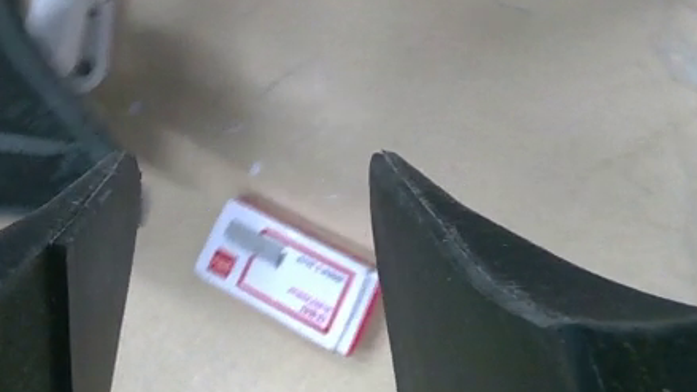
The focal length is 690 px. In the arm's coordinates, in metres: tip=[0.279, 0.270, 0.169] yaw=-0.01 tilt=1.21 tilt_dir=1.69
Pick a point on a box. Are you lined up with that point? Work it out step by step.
Box: pixel (289, 276)
Going straight down, the gripper lands at: (374, 234)
Gap right in the image ≈ -0.033 m
Gap up in the image ≈ -0.017 m
Image right, in the arm's axes = (cos(yaw), sin(yaw)) = (cos(-0.01), sin(-0.01)) = (1.000, -0.010)
Image up, in the arm's axes = (-sin(yaw), cos(yaw)) = (0.010, 1.000)
Move = gap right × image right + gap up × image up = -0.033 × (1.000, -0.010) + (-0.017) × (0.010, 1.000) = (-0.033, -0.017) m
Goal = tip + move = (0.279, 0.270) + (-0.033, -0.017) = (0.246, 0.253) m
Length of the move = √((-0.033)² + (-0.017)²) = 0.037 m
Lined up (within 0.02 m)? 0.037 ≥ 0.02, so no
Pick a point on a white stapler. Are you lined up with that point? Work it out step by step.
White stapler: pixel (75, 16)
Going straight down, the gripper lands at: (374, 234)
Gap right in the image ≈ -0.134 m
Gap up in the image ≈ 0.105 m
Image right, in the arm's axes = (cos(yaw), sin(yaw)) = (cos(-0.01), sin(-0.01)) = (1.000, -0.010)
Image up, in the arm's axes = (-sin(yaw), cos(yaw)) = (0.010, 1.000)
Move = gap right × image right + gap up × image up = -0.134 × (1.000, -0.010) + 0.105 × (0.010, 1.000) = (-0.133, 0.106) m
Goal = tip + move = (0.279, 0.270) + (-0.133, 0.106) = (0.146, 0.376) m
Length of the move = √((-0.133)² + 0.106²) = 0.170 m
Lined up (within 0.02 m)? 0.170 ≥ 0.02, so no
